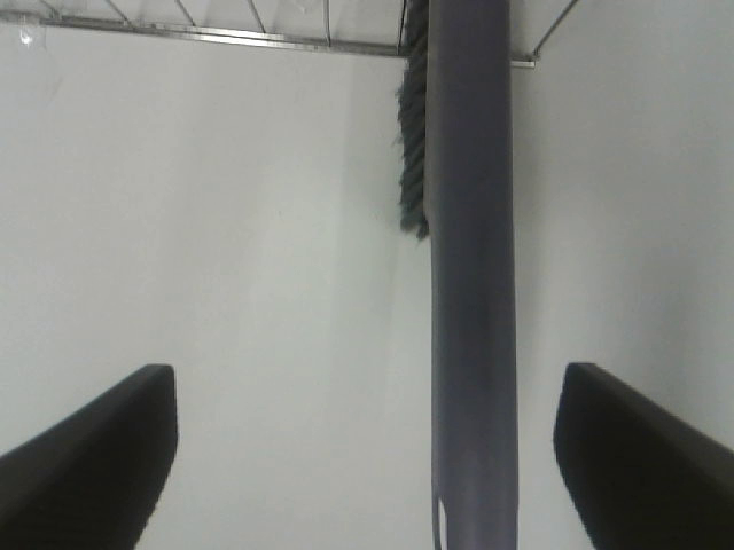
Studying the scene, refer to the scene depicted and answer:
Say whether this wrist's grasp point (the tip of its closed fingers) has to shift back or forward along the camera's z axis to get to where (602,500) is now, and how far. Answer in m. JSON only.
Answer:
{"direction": "back", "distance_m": 0.020}

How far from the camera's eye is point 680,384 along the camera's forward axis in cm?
32.8

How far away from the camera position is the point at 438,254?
21.0 cm

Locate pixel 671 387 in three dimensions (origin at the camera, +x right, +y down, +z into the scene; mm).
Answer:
(172, 75, 328)

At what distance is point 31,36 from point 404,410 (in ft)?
0.978

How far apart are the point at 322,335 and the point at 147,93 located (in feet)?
0.554

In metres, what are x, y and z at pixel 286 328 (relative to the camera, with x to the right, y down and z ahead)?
(-0.047, 0.042, 0.328)

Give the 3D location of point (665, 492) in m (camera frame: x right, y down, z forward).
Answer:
(0.042, 0.034, 0.082)

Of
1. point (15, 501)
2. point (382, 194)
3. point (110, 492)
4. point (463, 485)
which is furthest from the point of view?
point (382, 194)

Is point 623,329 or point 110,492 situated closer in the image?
point 110,492

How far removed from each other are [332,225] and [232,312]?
0.248ft

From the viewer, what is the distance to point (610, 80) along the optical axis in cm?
32.5

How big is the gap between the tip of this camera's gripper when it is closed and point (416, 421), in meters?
0.220

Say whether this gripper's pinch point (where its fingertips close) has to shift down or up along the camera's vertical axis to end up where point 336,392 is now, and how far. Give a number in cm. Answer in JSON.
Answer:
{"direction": "down", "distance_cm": 4.7}

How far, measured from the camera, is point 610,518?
9.8 cm

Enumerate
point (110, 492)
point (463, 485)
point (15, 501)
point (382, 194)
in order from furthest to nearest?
point (382, 194), point (463, 485), point (110, 492), point (15, 501)

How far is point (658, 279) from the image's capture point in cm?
32.7

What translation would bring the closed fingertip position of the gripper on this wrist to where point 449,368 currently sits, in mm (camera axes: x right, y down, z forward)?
(28, 8, 78)

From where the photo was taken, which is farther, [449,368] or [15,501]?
[449,368]

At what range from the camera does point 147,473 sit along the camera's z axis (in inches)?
4.03

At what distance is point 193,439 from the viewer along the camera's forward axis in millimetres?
329

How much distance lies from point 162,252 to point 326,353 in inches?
4.30

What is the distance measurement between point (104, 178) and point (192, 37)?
9.4 centimetres

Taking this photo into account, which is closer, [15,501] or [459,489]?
[15,501]

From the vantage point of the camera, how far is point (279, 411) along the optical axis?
329 mm

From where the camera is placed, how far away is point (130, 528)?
97mm

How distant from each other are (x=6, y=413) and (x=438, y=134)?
0.954 ft
